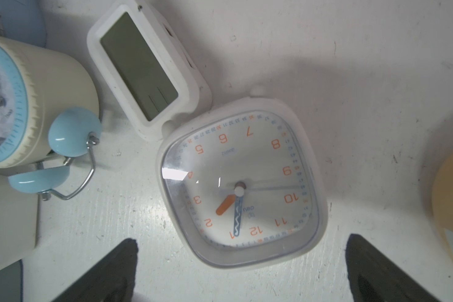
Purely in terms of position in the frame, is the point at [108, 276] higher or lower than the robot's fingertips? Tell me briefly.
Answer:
In the frame, the point at [108, 276] appears lower than the robot's fingertips.
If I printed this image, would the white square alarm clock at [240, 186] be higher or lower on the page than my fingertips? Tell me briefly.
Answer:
In the image, the white square alarm clock at [240, 186] appears higher than the fingertips.
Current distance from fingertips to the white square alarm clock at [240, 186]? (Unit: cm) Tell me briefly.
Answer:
3.6 cm, roughly.
